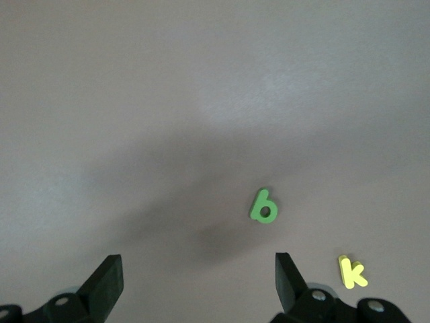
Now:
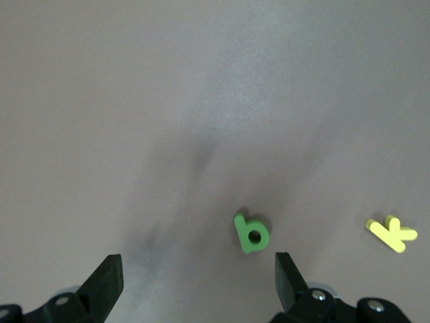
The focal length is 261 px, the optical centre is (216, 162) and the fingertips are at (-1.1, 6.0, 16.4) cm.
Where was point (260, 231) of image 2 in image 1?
[271, 210]
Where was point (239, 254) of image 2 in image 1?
[246, 215]
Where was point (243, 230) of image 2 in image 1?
[260, 202]
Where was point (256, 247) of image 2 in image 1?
[262, 219]
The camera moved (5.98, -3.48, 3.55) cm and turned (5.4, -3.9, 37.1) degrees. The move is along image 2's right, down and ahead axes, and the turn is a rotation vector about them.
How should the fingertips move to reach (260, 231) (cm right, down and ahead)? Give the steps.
Same point in image 1: (271, 210)
Lens distortion: small
Without the rotation = (271, 210) rotated by (-5.4, 3.9, -37.1) degrees = (316, 185)
Shift in x = 316 - 260 = 56 px
Pixels from centre = 316 - 216 = 100 px
Depth = (focal length × move right - pixels from centre × move ahead) / shift = (261 × 5.98 - 100 × 3.55) / 56 = (1560.78 - 355) / 56 = 1205.78 / 56 = 21.5 cm
Right of the camera = (x - centre x) × depth / focal length = (260 - 216) × 21.5 / 261 = 3.6 cm
Down from the camera = (y - centre y) × depth / focal length = (231 - 162) × 21.5 / 261 = 5.7 cm
Offset = (right, down, depth) - fingertips = (3.6, 5.7, 21.5) - (-1.1, 6.0, 16.4) = (4.7, -0.3, 5.1) cm
Would closing now pinch that exact spot? no
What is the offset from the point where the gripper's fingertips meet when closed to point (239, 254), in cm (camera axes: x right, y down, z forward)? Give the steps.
Same point in image 1: (246, 215)
Lens distortion: small
Without the rotation = (246, 215) rotated by (-5.4, 3.9, -37.1) degrees = (298, 205)
Shift in x = 298 - 239 = 59 px
Pixels from centre = 298 - 216 = 82 px
Depth = (focal length × move right - pixels from centre × move ahead) / shift = (261 × 5.98 - 82 × 3.55) / 59 = (1560.78 - 291.1) / 59 = 1269.68 / 59 = 21.5 cm
Right of the camera = (x - centre x) × depth / focal length = (239 - 216) × 21.5 / 261 = 1.9 cm
Down from the camera = (y - centre y) × depth / focal length = (254 - 162) × 21.5 / 261 = 7.6 cm
Offset = (right, down, depth) - fingertips = (1.9, 7.6, 21.5) - (-1.1, 6.0, 16.4) = (3.0, 1.6, 5.1) cm
Would closing now pinch that exact spot? no
